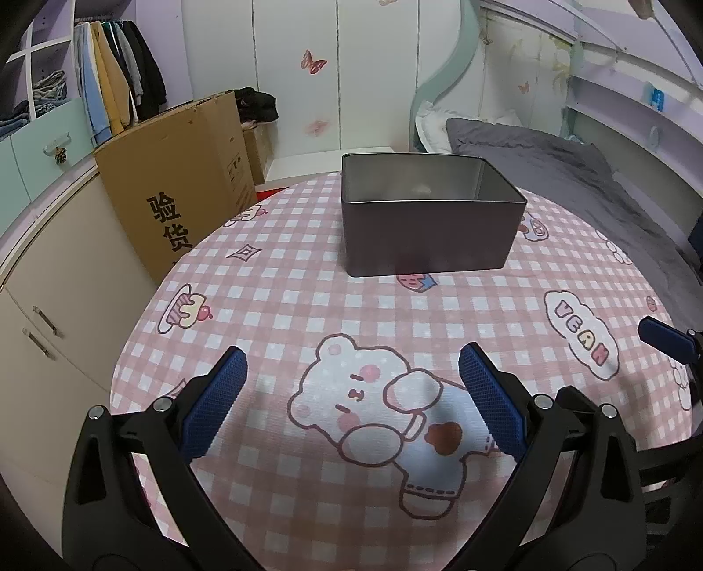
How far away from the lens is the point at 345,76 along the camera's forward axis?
1.063 meters

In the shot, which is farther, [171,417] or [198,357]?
[198,357]

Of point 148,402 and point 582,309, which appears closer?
point 148,402

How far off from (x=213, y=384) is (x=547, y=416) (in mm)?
111

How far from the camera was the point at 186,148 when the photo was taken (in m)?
0.570

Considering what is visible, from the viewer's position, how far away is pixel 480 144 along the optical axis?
100.1 cm

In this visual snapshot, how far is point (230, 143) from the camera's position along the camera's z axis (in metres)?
0.722

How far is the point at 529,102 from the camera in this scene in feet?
3.770

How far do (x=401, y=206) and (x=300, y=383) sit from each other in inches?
5.04

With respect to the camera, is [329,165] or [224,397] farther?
[329,165]

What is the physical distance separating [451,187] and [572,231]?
178 millimetres

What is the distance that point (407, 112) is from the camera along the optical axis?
1224 mm

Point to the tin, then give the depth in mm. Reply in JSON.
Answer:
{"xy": [427, 240], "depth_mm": 192}

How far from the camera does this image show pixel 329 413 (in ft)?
0.452

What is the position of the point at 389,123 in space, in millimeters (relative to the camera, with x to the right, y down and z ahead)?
(186, -763, 1264)

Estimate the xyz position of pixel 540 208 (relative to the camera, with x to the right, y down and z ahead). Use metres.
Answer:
(0.249, -0.083, 0.294)

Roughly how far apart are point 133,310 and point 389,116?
4.742ft

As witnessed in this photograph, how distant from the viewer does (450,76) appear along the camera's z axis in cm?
106.2
